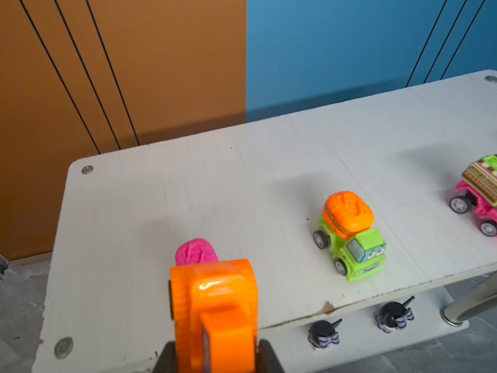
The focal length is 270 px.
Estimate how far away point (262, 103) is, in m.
0.482
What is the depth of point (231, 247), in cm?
20.7
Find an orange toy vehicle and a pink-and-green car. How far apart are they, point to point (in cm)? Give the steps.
Orange toy vehicle: pixel (215, 295), depth ≈ 8.2 cm
Pink-and-green car: pixel (496, 188), depth ≈ 18.3 cm
Gap in the image plane ≈ 19.5 cm
Depth gap = 18.3 - 8.2 = 10.1 cm
Straight-line distance = √(gap in the image plane² + depth gap²) = √(19.5² + 10.1²) = 22.0 cm
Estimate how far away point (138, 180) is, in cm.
25.8
